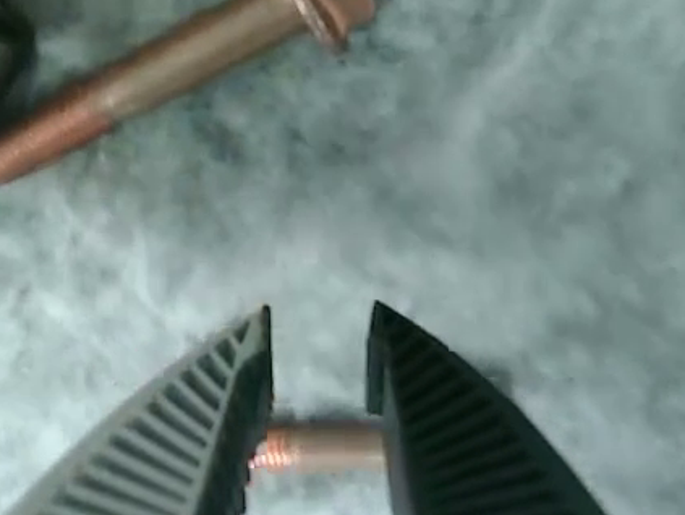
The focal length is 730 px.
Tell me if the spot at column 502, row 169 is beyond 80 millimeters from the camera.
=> yes
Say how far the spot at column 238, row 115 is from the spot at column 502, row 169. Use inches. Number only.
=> 2
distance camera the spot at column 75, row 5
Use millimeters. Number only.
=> 120
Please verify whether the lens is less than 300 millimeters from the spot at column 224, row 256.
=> yes
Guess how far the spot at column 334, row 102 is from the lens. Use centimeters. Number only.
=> 12
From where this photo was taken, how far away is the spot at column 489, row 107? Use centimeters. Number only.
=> 12
